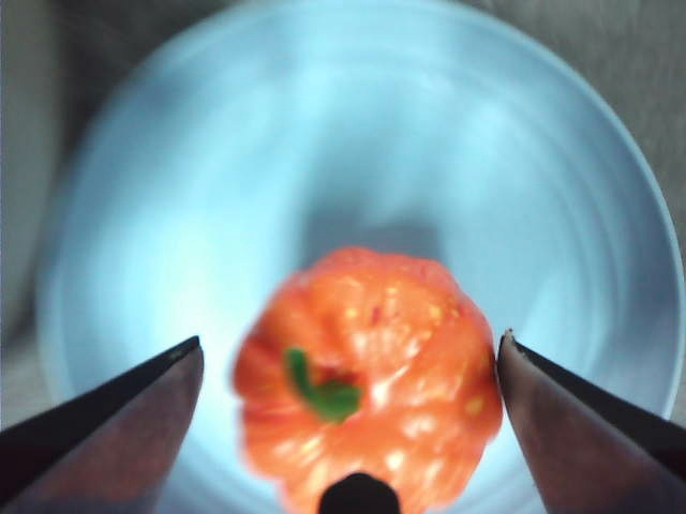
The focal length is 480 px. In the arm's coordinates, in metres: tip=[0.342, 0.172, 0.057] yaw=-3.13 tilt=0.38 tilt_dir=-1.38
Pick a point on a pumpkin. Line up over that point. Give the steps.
Pumpkin: at (370, 386)
Where the gripper would land: (351, 348)
Gap right in the picture: about 0.006 m
Gap up in the picture: about -0.008 m
Picture right, in the arm's axes = (cos(yaw), sin(yaw)) = (cos(-3.13), sin(-3.13)) = (-1.000, -0.012)
Picture up, in the arm's axes = (-sin(yaw), cos(yaw)) = (0.012, -1.000)
Move = gap right * picture right + gap up * picture up = 0.006 * (-1.000, -0.012) + (-0.008) * (0.012, -1.000) = (-0.006, 0.008) m
Target = tip + move = (0.342, 0.172) + (-0.006, 0.008) = (0.336, 0.180) m
Length of the move = sqrt((-0.006)^2 + 0.008^2) = 0.010 m
Lined up before the move (within 0.02 m)? 0.010 < 0.02, so yes
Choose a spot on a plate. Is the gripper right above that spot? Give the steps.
Plate: at (354, 162)
Where the gripper would land: (351, 348)
Gap right in the picture: about -0.002 m
Gap up in the picture: about 0.059 m
Picture right, in the arm's axes = (cos(yaw), sin(yaw)) = (cos(-3.13), sin(-3.13)) = (-1.000, -0.012)
Picture up, in the arm's axes = (-sin(yaw), cos(yaw)) = (0.012, -1.000)
Move = gap right * picture right + gap up * picture up = -0.002 * (-1.000, -0.012) + 0.059 * (0.012, -1.000) = (0.003, -0.059) m
Target = tip + move = (0.342, 0.172) + (0.003, -0.059) = (0.345, 0.113) m
Length of the move = sqrt(0.003^2 + (-0.059)^2) = 0.059 m
Lined up (within 0.02 m)? 0.059 >= 0.02, so no
